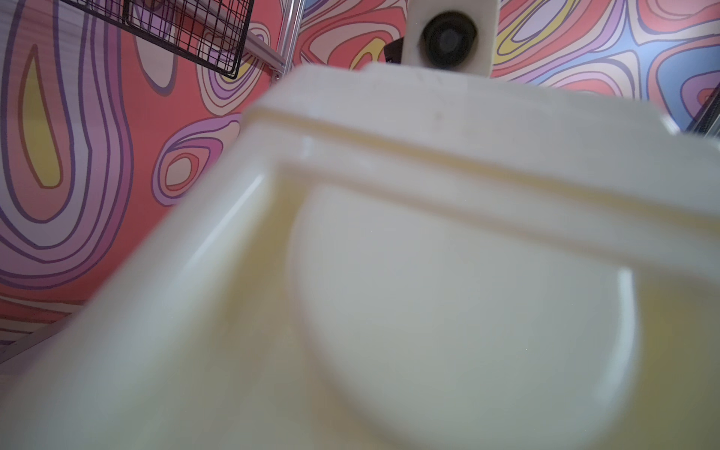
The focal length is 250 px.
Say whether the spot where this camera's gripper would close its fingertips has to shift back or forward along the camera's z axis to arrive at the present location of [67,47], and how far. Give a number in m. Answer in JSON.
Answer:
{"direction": "forward", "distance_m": 0.194}

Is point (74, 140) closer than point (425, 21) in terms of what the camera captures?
No

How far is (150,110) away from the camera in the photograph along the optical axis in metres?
0.403

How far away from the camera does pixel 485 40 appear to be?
0.108 m

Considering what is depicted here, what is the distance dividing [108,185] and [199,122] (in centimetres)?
19.1

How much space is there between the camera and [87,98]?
1.056ft

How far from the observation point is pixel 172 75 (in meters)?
0.419

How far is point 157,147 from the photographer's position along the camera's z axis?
0.434 m

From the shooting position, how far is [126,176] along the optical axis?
39.8cm

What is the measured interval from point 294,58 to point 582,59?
2.295 ft

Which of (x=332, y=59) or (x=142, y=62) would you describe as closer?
(x=142, y=62)

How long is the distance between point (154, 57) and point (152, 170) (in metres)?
0.168

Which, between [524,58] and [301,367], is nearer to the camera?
[301,367]

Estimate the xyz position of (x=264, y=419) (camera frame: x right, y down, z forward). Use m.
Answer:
(-0.020, 0.038, 0.052)

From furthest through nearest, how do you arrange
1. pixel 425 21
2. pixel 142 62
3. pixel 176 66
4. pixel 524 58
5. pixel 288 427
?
pixel 524 58
pixel 176 66
pixel 142 62
pixel 425 21
pixel 288 427

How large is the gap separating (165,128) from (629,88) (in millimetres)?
983

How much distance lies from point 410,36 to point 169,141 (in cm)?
50.0

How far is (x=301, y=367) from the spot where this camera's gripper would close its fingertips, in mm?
48

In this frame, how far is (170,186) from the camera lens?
0.485m

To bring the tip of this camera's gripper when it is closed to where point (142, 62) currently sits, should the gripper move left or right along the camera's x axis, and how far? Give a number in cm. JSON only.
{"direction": "left", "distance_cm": 32.2}

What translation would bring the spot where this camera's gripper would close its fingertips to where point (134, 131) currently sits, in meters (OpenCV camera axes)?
(-0.351, -0.182, 0.294)

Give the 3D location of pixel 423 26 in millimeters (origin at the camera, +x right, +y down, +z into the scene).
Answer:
(28, -81, 112)

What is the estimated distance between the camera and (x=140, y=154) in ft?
1.343

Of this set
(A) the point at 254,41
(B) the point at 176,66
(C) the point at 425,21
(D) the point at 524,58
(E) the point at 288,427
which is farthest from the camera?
(D) the point at 524,58

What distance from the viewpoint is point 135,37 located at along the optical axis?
0.351 metres

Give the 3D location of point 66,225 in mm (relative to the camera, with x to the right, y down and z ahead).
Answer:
(-403, 5, 344)

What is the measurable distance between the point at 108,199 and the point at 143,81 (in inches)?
6.93
